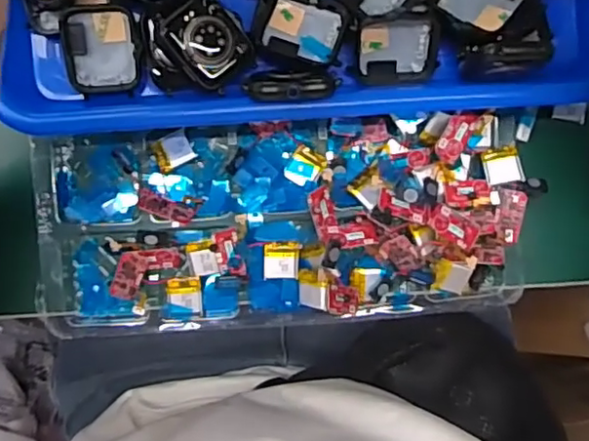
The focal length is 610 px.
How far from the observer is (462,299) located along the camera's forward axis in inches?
13.43

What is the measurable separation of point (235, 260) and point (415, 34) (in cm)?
15.2

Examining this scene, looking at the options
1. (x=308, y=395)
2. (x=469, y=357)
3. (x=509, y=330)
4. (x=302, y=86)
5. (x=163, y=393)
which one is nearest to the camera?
(x=302, y=86)

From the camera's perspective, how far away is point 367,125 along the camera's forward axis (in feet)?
1.093

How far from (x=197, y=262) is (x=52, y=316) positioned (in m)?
0.084

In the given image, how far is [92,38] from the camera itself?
312mm

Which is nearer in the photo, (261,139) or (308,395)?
(261,139)

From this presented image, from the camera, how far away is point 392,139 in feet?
1.095

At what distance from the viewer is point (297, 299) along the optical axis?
1.111 feet

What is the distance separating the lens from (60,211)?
33.4cm

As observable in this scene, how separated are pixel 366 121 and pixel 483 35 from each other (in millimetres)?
74

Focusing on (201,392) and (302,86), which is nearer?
(302,86)

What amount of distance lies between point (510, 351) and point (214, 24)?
33.3 cm

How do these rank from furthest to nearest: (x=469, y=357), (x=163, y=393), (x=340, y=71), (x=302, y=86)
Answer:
(x=163, y=393)
(x=469, y=357)
(x=340, y=71)
(x=302, y=86)

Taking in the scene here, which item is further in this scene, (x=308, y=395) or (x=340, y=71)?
(x=308, y=395)

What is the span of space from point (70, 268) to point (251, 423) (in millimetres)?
134

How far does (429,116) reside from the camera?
329mm

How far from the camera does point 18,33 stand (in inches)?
12.14

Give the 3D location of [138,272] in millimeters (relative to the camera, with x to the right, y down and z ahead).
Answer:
(-85, 28, 332)

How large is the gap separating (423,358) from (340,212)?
0.168m

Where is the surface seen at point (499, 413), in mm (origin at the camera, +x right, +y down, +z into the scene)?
(149, 140, 444)

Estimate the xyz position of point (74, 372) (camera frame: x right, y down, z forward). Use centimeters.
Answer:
(-19.4, 13.4, 53.8)

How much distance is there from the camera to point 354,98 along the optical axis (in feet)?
1.055
